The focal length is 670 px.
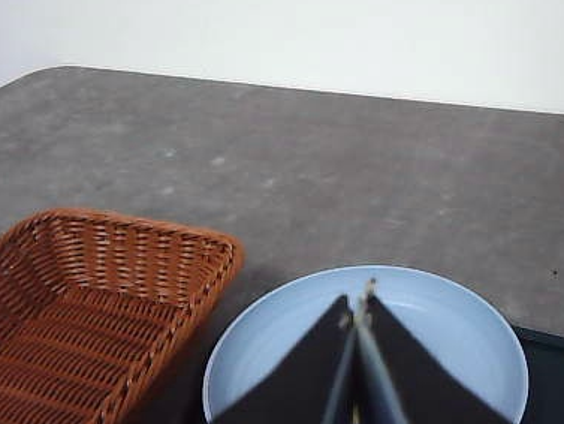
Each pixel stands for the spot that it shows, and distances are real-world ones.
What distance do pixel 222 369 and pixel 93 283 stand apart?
6.70 inches

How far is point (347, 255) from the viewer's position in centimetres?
57.0

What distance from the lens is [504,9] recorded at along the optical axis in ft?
2.314

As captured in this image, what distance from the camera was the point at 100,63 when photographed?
1026mm

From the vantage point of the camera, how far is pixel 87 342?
0.509 m

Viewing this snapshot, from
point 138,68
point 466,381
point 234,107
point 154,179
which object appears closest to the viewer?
point 466,381

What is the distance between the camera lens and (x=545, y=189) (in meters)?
0.611

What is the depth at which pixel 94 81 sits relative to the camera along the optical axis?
3.259ft

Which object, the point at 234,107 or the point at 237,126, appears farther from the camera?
the point at 234,107

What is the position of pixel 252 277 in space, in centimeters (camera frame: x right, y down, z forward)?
(-2.4, 5.4, 56.3)

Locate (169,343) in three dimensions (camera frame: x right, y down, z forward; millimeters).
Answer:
(-66, 79, 419)

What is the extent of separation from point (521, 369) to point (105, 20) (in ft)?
2.588

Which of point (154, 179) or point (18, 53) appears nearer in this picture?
point (154, 179)

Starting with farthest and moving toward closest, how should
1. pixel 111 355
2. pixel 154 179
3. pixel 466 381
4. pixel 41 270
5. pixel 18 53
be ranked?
pixel 18 53
pixel 154 179
pixel 41 270
pixel 111 355
pixel 466 381

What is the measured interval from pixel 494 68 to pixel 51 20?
25.60 inches

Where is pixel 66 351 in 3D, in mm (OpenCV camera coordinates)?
(-151, 98, 504)

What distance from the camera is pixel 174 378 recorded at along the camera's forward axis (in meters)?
0.471

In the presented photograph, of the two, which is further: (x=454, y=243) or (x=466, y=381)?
(x=454, y=243)

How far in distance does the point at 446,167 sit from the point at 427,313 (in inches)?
9.36

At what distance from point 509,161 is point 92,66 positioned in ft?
2.158

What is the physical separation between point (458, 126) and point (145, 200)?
345mm

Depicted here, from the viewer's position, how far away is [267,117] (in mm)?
822

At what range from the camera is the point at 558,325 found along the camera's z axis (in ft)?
1.530
